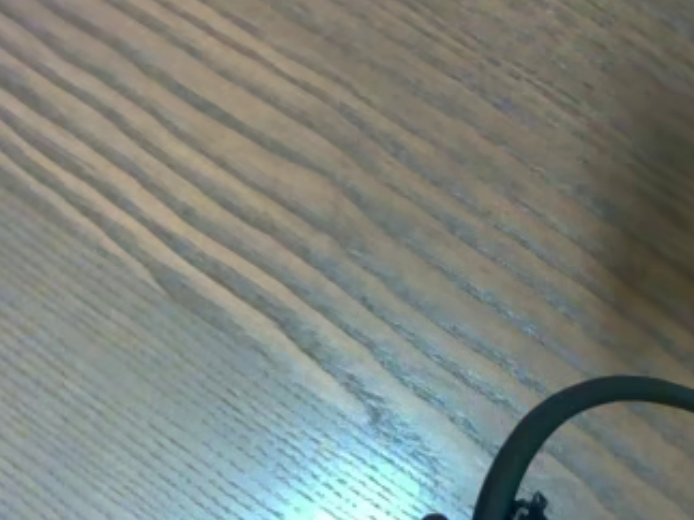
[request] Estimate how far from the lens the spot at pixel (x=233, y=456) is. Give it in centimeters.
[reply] 21.6 centimetres
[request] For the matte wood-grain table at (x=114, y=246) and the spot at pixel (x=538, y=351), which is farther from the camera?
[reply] the matte wood-grain table at (x=114, y=246)
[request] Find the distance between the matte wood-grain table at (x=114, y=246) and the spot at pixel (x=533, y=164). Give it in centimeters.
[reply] 13.0 centimetres
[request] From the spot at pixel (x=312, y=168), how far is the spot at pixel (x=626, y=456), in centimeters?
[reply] 12.3 centimetres
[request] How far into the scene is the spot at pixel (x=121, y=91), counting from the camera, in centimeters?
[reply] 23.3 centimetres
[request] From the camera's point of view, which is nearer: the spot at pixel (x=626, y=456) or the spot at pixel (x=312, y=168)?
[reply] the spot at pixel (x=626, y=456)
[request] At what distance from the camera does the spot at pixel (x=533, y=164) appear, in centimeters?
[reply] 19.5 centimetres
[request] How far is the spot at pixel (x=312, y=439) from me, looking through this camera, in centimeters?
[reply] 20.9 centimetres
